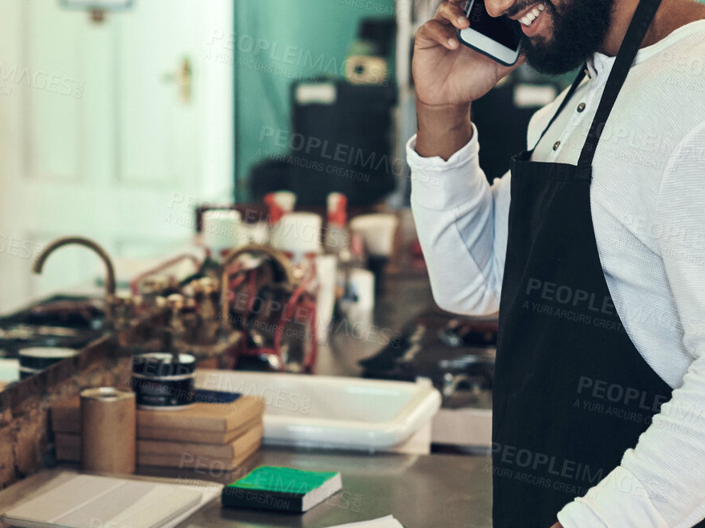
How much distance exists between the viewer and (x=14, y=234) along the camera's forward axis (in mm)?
2309

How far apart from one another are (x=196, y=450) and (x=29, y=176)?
2.37 ft

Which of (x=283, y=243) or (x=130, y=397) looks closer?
(x=130, y=397)

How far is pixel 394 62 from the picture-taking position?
515 centimetres

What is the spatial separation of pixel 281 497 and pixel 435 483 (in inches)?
13.2

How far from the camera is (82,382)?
235 centimetres

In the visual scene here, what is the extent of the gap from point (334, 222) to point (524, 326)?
6.78ft

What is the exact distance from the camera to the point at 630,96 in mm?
1501

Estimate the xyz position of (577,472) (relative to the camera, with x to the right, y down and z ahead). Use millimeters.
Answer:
(283, 263, 1584)

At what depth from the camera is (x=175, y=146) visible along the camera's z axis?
424 centimetres

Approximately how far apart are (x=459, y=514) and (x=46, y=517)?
64 cm

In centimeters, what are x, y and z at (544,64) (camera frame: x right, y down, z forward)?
(26, -27, 167)

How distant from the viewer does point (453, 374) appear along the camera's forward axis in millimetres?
2842

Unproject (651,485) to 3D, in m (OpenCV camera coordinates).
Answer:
(0.32, 0.24, 1.36)

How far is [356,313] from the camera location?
11.2ft

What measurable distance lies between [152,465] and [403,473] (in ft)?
1.44

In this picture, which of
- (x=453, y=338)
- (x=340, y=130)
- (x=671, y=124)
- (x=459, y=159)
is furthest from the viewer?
(x=340, y=130)

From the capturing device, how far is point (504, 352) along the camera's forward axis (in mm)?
1683

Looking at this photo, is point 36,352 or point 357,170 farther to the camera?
point 357,170

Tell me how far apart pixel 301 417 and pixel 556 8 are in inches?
40.1

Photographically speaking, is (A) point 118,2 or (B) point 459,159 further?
(A) point 118,2

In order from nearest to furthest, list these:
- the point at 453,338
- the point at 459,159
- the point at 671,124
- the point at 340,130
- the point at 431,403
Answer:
the point at 671,124
the point at 459,159
the point at 431,403
the point at 453,338
the point at 340,130

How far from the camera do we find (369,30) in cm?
503
